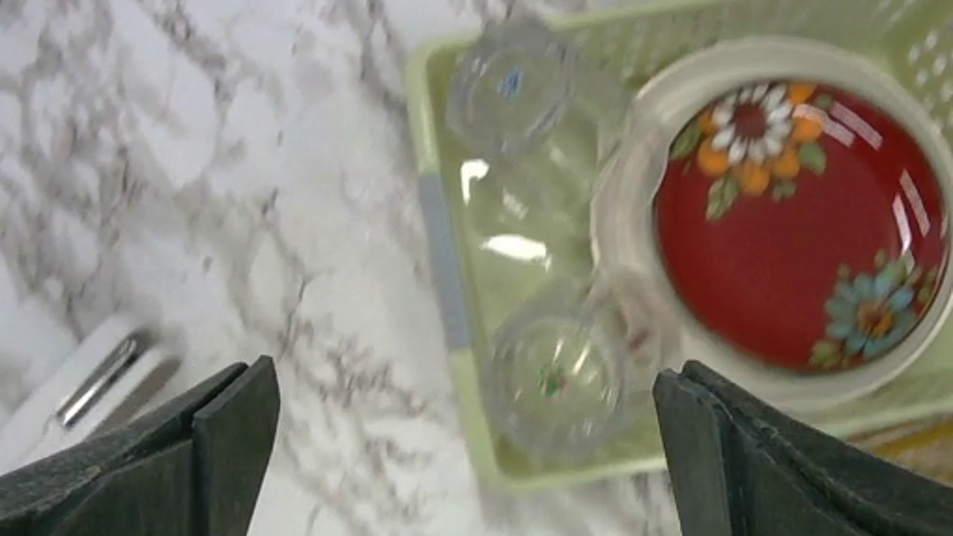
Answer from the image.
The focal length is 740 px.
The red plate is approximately 6.1 inches in width.
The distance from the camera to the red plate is 15.6 inches.
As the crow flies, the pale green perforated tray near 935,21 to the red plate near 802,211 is 4.8 inches.
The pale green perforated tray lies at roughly 15.2 inches from the camera.
